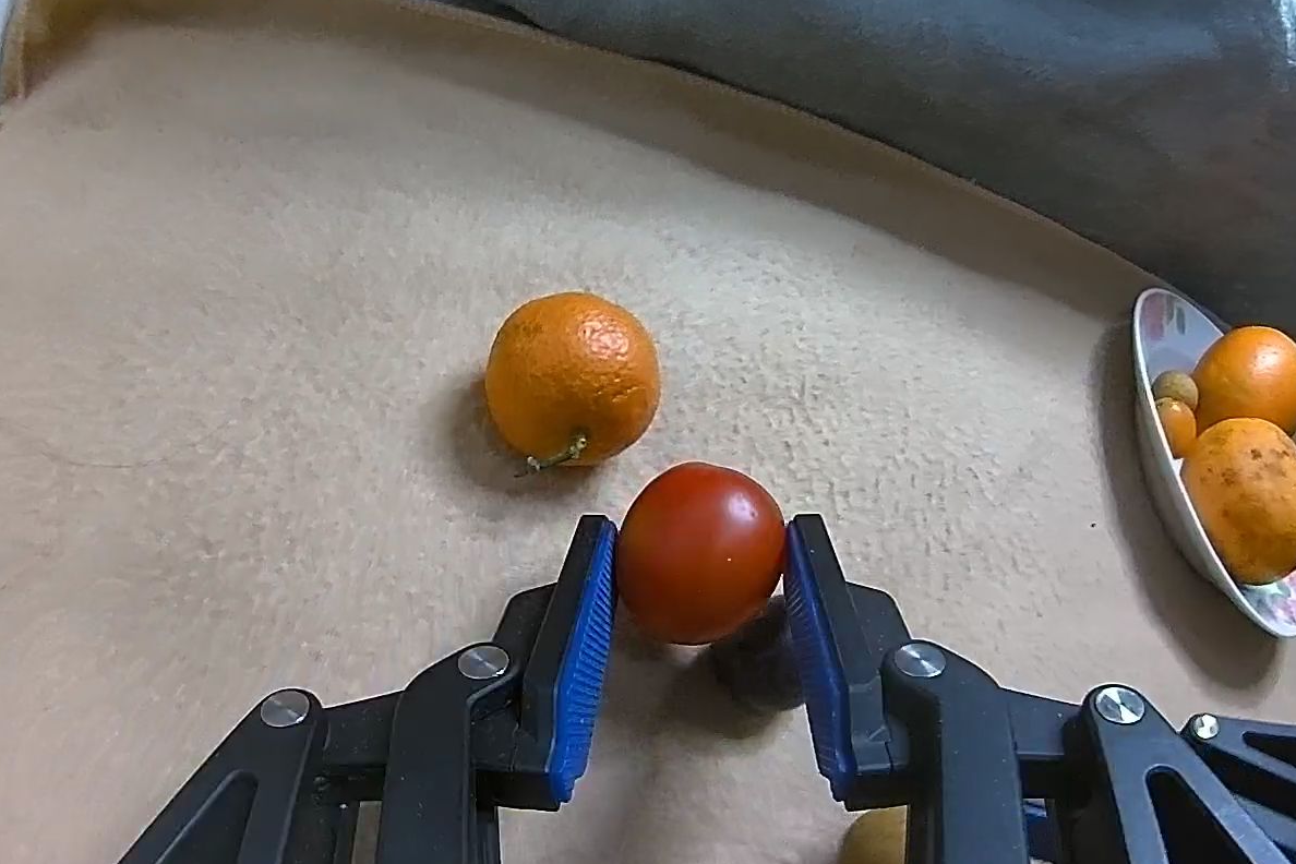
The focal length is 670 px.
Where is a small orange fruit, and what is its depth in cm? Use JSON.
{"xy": [1250, 373], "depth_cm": 22.8}
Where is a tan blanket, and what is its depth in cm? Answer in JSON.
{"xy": [171, 453], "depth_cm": 10.6}
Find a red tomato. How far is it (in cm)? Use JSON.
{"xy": [705, 536], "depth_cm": 10.9}
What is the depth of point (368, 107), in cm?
17.2
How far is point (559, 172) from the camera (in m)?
0.188
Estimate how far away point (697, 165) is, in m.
0.213
